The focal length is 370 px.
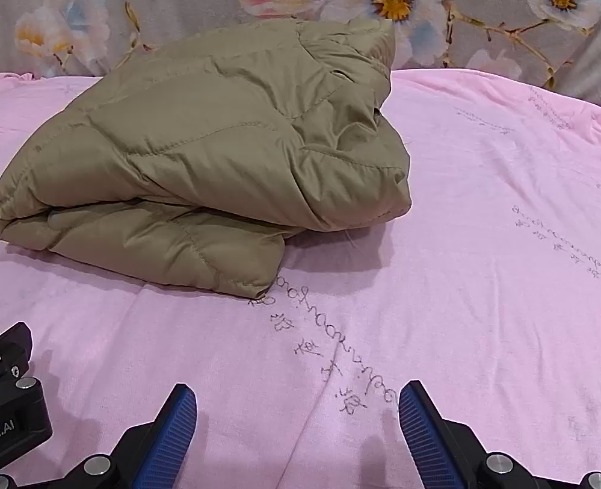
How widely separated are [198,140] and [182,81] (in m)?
0.07

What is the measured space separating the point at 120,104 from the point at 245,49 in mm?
104

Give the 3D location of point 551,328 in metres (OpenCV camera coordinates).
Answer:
(0.142, 0.042, 0.173)

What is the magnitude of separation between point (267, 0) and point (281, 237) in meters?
0.55

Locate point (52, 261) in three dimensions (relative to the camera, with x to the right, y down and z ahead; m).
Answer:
(-0.170, 0.006, 0.215)

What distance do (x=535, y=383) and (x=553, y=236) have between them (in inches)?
6.17

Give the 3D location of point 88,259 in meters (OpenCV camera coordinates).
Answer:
(-0.123, 0.005, 0.193)

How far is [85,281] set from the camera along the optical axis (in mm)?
198

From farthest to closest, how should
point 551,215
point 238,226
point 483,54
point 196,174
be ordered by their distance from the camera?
point 483,54 > point 551,215 > point 238,226 > point 196,174

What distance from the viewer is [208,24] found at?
57.6 cm

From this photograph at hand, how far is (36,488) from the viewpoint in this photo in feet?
0.19

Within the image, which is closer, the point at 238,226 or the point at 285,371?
the point at 285,371

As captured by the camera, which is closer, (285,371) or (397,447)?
(397,447)

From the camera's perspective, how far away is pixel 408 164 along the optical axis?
0.17m

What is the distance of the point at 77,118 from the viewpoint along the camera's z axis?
201 millimetres

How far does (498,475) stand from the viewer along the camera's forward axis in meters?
0.06

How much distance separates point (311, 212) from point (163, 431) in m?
0.12

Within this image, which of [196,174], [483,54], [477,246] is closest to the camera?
[196,174]

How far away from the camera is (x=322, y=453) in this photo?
0.398 ft

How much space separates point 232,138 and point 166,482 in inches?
5.83

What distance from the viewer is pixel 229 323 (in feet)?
0.57

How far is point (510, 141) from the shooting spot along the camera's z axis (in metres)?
0.41

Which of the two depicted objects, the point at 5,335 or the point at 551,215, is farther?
the point at 551,215
